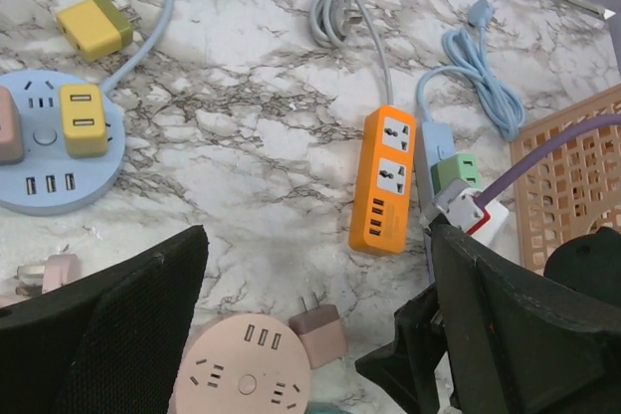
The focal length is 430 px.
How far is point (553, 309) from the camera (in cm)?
7.6
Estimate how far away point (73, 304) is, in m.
0.079
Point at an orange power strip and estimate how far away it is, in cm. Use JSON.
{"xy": [384, 170], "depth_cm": 44.9}
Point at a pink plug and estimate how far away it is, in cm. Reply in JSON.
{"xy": [45, 277], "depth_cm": 29.1}
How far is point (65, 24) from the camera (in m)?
0.348
